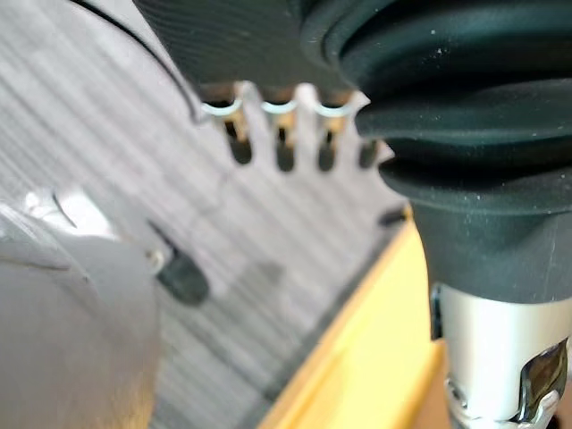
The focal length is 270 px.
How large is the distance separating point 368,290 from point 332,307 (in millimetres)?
187

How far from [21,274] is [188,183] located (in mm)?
463

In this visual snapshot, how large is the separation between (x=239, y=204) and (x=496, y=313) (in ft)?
1.835

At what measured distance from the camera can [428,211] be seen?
0.066 metres

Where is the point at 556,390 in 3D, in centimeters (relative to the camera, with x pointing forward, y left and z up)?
(7.3, -7.2, -4.6)

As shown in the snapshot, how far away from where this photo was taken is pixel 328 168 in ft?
0.622

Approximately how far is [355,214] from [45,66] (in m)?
0.706

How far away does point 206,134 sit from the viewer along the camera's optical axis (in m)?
0.595

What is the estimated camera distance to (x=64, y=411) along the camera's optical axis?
0.348 feet

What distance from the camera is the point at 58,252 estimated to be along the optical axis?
0.568 feet

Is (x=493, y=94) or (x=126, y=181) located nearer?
(x=493, y=94)

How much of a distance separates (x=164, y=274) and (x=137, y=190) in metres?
0.169

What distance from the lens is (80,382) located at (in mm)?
120

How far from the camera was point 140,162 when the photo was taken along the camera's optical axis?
0.530m

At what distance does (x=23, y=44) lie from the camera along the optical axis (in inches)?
19.13

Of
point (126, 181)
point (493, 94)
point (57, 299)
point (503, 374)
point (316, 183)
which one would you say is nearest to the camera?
point (493, 94)

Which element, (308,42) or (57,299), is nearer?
(308,42)

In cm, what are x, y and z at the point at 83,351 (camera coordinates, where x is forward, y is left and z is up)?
(12.8, 10.0, -6.1)

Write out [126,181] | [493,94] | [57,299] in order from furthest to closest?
1. [126,181]
2. [57,299]
3. [493,94]

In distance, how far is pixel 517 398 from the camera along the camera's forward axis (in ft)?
0.242

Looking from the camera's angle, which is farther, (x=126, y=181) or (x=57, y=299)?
(x=126, y=181)

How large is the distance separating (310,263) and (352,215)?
174 mm

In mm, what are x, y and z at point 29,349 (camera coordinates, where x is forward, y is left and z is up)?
(99, 98, -47)
